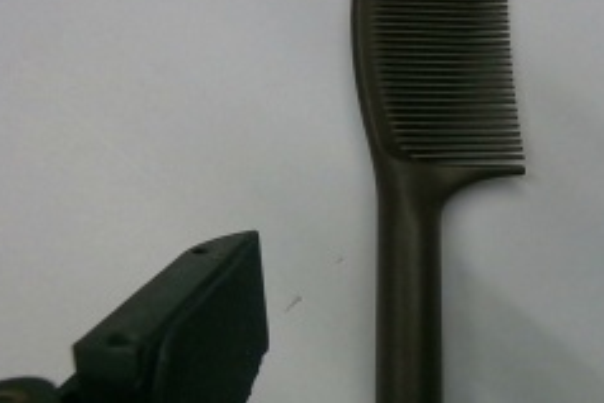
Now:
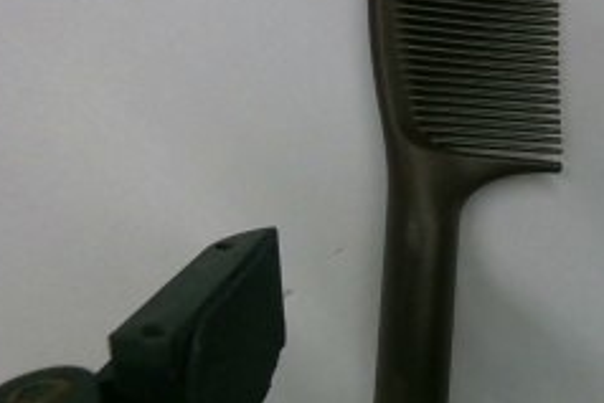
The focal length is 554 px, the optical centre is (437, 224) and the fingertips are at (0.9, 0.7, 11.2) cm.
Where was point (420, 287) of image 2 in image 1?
[408, 289]
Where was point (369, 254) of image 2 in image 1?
[363, 260]
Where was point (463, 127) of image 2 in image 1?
[434, 136]
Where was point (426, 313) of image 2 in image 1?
[416, 313]
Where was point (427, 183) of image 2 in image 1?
[408, 189]
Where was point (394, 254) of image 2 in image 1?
[384, 260]
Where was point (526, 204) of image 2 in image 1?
[498, 204]
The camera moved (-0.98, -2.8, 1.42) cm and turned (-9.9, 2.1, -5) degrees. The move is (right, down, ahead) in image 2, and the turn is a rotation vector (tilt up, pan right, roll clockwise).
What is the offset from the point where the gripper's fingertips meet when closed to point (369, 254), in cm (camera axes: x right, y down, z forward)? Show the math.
Same point in image 1: (363, 260)
Lens distortion: small
With the camera's turn undone = (363, 260) rotated by (9.9, -2.1, 5) degrees = (343, 156)
Shift in y = 156 − 254 = -98 px
Pixels from centre = 156 − 224 = -68 px
Depth = (focal length × move down − pixels from centre × move ahead) / shift = (554 × (-2.8) − (-68) × 1.42) / (-98) = (-1551.2 − (-96.56)) / (-98) = -1454.64 / (-98) = 14.8 cm
Right of the camera = (x − centre x) × depth / focal length = (369 − 437) × 14.8 / 554 = -1.8 cm
Down from the camera = (y − centre y) × depth / focal length = (254 − 224) × 14.8 / 554 = 0.8 cm
Offset = (right, down, depth) − fingertips = (-1.8, 0.8, 14.8) − (0.9, 0.7, 11.2) = (-2.7, 0.1, 3.6) cm
If I closed now, would that point be between the fingertips? no
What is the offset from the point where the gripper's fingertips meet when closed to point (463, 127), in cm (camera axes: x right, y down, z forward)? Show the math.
Same point in image 1: (434, 136)
Lens distortion: small
With the camera's turn undone = (434, 136) rotated by (9.9, -2.1, 5) degrees = (425, 33)
Shift in y = 33 − 127 = -94 px
Pixels from centre = 33 − 224 = -191 px
Depth = (focal length × move down − pixels from centre × move ahead) / shift = (554 × (-2.8) − (-191) × 1.42) / (-94) = (-1551.2 − (-271.22)) / (-94) = -1279.98 / (-94) = 13.6 cm
Right of the camera = (x − centre x) × depth / focal length = (463 − 437) × 13.6 / 554 = 0.6 cm
Down from the camera = (y − centre y) × depth / focal length = (127 − 224) × 13.6 / 554 = -2.4 cm
Offset = (right, down, depth) − fingertips = (0.6, -2.4, 13.6) − (0.9, 0.7, 11.2) = (-0.3, -3.1, 2.4) cm
If I closed now, would that point be between the fingertips? no
